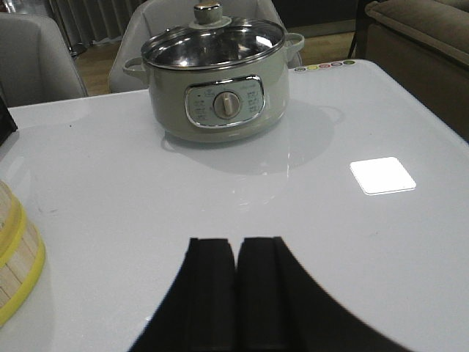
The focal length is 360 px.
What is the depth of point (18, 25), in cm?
87.2
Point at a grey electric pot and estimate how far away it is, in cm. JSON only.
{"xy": [215, 72], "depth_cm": 51.0}
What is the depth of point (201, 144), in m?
0.611
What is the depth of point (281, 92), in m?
0.588
